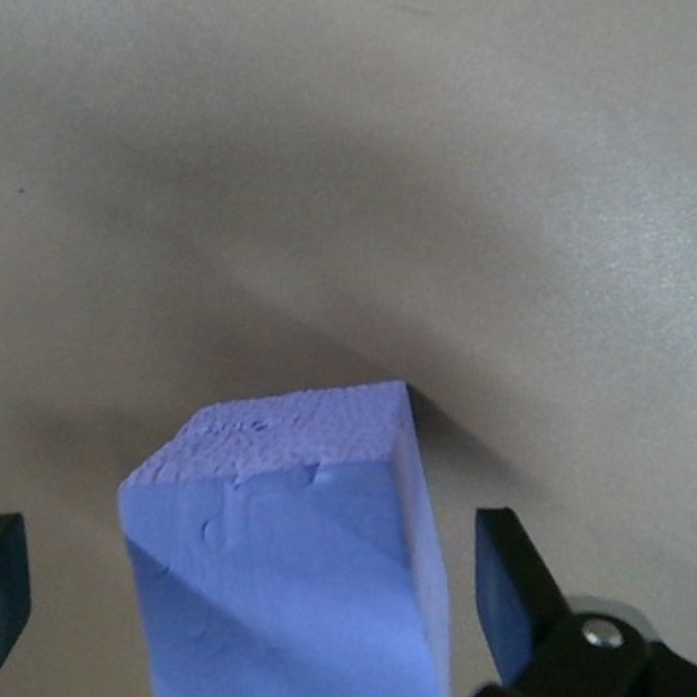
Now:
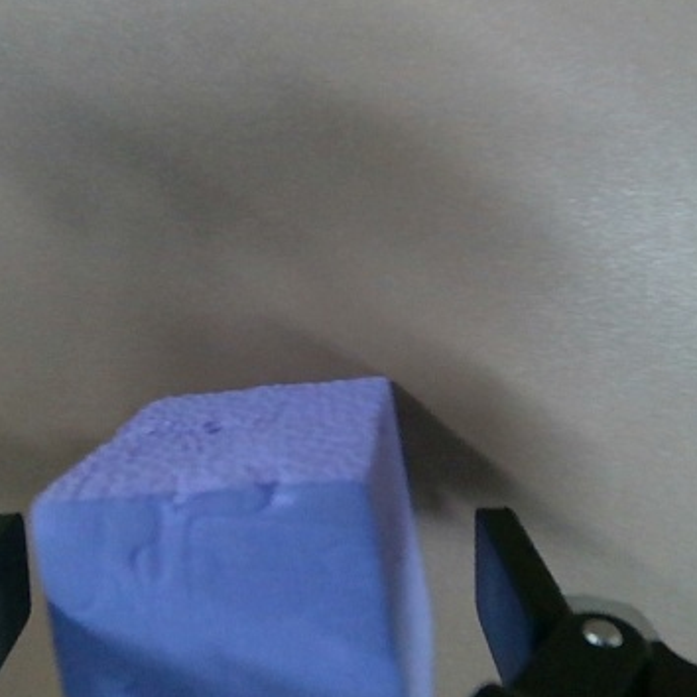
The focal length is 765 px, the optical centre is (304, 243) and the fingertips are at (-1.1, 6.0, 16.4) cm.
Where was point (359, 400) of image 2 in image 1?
[380, 400]
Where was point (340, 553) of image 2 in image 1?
[372, 518]
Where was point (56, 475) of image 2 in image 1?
[132, 465]
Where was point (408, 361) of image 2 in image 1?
[417, 362]
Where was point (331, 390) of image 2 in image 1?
[356, 393]
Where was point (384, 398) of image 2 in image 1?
[402, 398]
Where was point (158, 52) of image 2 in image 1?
[201, 109]
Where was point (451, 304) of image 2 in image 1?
[454, 315]
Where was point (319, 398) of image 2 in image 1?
[347, 400]
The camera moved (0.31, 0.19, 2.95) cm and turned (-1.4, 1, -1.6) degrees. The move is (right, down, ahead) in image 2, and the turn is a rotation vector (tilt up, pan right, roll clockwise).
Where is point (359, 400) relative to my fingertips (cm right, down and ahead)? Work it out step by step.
Match in image 1: (380, 400)
Lens distortion: small
With the camera's turn undone = (380, 400) rotated by (1.4, -1, 1.6) degrees = (362, 382)
Disparity in y = 382 − 400 = -18 px
Pixels from centre = 382 − 243 = 139 px
Depth = (focal length × move down − pixels from centre × move ahead) ÷ disparity = (765 × 0.19 − 139 × 2.95) ÷ (-18) = (145.35 − 410.05) ÷ (-18) = -264.7 ÷ (-18) = 14.7 cm
Right of the camera = (x − centre x) × depth ÷ focal length = (359 − 304) × 14.7 ÷ 765 = 1.1 cm
Down from the camera = (y − centre y) × depth ÷ focal length = (400 − 243) × 14.7 ÷ 765 = 3.0 cm
Offset = (right, down, depth) − fingertips = (1.1, 3.0, 14.7) − (-1.1, 6.0, 16.4) = (2.2, -3.0, -1.7) cm
Between the fingers? no
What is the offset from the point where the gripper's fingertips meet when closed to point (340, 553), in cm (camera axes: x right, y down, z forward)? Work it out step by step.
Match in image 1: (372, 518)
Lens distortion: small
With the camera's turn undone = (372, 518) rotated by (1.4, -1, 1.6) degrees = (351, 498)
Disparity in y = 498 − 553 = -55 px
Pixels from centre = 498 − 243 = 255 px
Depth = (focal length × move down − pixels from centre × move ahead) ÷ disparity = (765 × 0.19 − 255 × 2.95) ÷ (-55) = (145.35 − 752.25) ÷ (-55) = -606.9 ÷ (-55) = 11.0 cm
Right of the camera = (x − centre x) × depth ÷ focal length = (340 − 304) × 11.0 ÷ 765 = 0.5 cm
Down from the camera = (y − centre y) × depth ÷ focal length = (553 − 243) × 11.0 ÷ 765 = 4.5 cm
Offset = (right, down, depth) − fingertips = (0.5, 4.5, 11.0) − (-1.1, 6.0, 16.4) = (1.6, -1.5, -5.4) cm
Between the fingers? no
